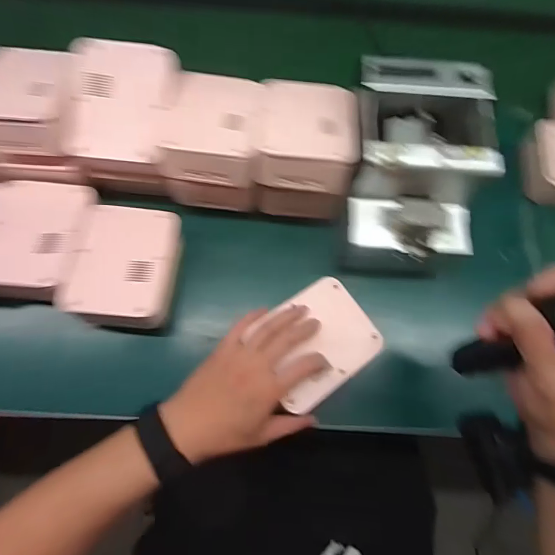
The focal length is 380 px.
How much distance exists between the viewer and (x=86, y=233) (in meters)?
0.419

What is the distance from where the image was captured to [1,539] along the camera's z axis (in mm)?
301

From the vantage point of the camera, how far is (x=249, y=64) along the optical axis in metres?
0.878

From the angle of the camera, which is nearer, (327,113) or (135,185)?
(327,113)

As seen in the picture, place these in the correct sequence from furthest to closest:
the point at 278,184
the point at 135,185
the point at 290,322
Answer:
the point at 135,185 > the point at 278,184 > the point at 290,322

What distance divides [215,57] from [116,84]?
0.561 meters

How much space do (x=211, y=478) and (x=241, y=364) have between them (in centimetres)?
20.9

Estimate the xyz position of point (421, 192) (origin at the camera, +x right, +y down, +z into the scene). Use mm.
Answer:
(154, -91, 413)

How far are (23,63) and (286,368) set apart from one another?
428 millimetres

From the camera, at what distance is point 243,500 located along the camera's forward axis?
0.465 m

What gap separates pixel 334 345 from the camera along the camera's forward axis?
0.408 metres

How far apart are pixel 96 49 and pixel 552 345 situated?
0.488 m

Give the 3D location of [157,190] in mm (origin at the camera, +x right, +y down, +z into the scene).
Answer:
(-144, -104, 461)

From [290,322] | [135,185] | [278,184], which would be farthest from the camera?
[135,185]

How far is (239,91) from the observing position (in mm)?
417

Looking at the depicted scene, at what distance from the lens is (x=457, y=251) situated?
0.405m

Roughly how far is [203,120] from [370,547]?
0.504m

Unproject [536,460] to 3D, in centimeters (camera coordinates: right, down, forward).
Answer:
(20.5, 14.5, 30.4)

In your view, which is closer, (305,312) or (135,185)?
(305,312)

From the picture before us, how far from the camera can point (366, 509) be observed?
45.4cm

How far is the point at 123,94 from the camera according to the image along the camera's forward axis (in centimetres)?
40.7

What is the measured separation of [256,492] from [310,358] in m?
0.227
